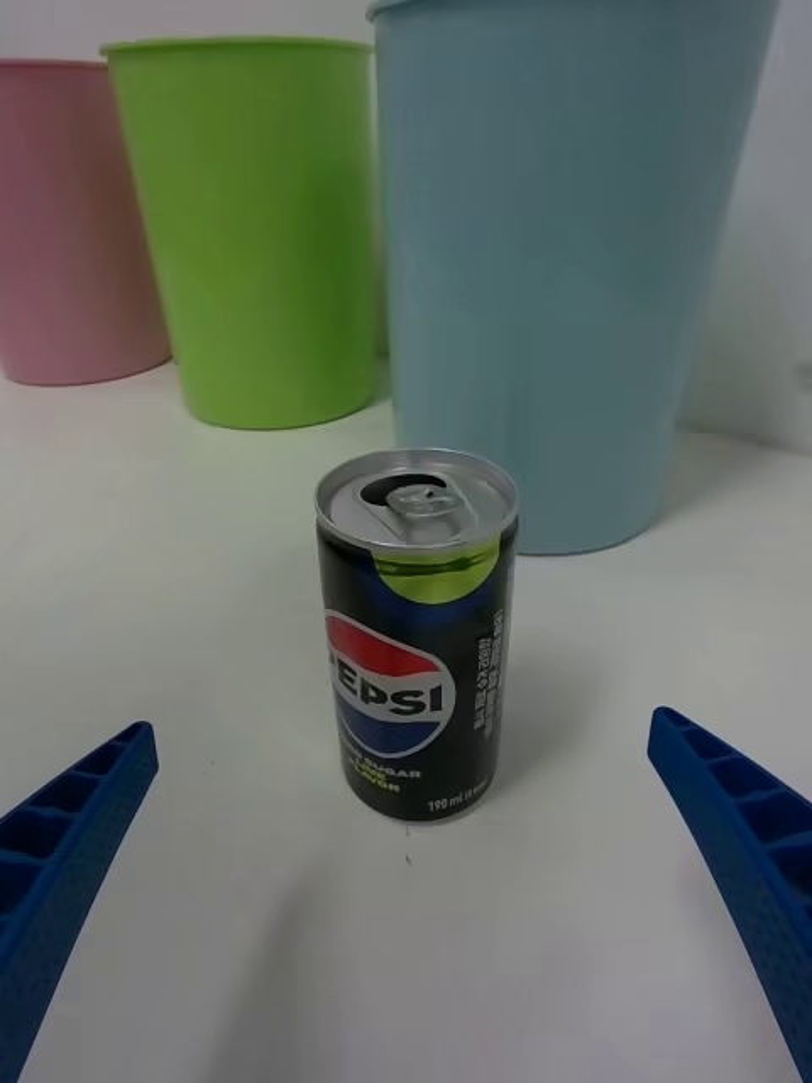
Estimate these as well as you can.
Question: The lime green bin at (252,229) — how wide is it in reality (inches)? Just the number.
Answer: 5.7

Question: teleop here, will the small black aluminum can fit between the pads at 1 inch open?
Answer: Nope

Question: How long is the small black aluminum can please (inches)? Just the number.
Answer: 4.4

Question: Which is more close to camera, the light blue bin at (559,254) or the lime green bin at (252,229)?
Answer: light blue bin

